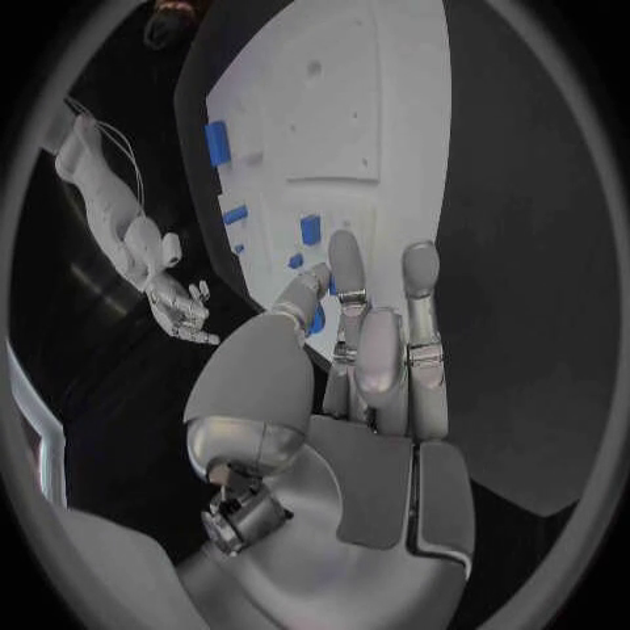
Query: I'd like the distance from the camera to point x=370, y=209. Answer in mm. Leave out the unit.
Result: 132
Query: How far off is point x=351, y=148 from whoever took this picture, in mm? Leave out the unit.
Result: 115
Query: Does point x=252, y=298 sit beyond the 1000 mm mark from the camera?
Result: no
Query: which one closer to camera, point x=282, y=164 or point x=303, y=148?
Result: point x=303, y=148
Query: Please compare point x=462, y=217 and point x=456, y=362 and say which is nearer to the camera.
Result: point x=462, y=217
